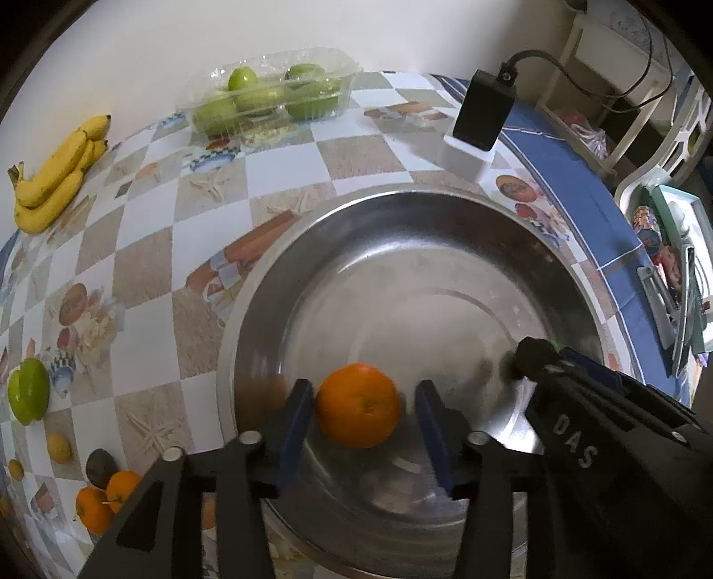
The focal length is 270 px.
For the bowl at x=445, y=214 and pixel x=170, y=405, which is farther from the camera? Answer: That's the bowl at x=445, y=214.
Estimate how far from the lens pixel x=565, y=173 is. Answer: 256 millimetres.
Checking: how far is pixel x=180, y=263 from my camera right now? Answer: 163 millimetres, roughly.
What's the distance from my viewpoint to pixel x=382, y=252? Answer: It's roughly 174 millimetres from the lens.
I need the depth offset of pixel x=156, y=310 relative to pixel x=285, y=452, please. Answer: The gap is 75 millimetres.
